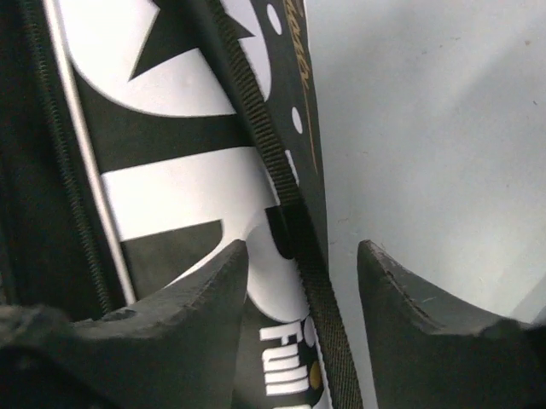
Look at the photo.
Where along the depth axis is point [502, 57], counting from the camera in centimeters? Answer: 28.6 centimetres.
Quick one: depth of point [209, 290] in centimeters? Answer: 9.5 centimetres.
So how far away from us is point [136, 120] in this picture in centimeters? Answer: 14.6 centimetres.
Checking: how far is point [178, 179] from my camera right now in centimeters? Answer: 15.0 centimetres.
How far back from the lens is point [153, 183] in centimeters? Answer: 14.7 centimetres.
How far away from the viewer does point [17, 89] sit in centimeters? Answer: 13.8 centimetres.
